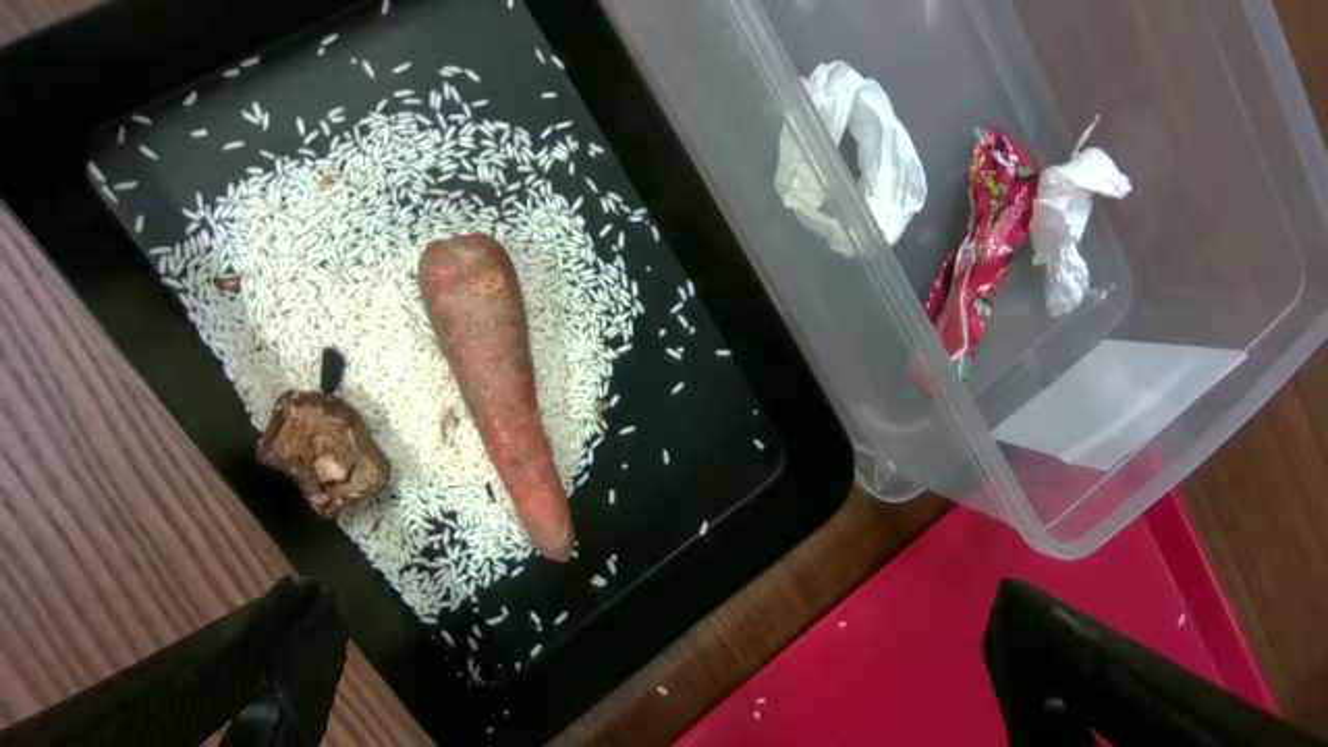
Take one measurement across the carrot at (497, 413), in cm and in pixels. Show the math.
True size ≈ 10.9 cm
Edges: (458, 236), (523, 526)
Size in the image = √((523 − 458)² + (526 − 236)²) = 297 px
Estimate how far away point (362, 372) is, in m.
0.247
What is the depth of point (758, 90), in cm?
19.5
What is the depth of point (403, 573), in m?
0.256
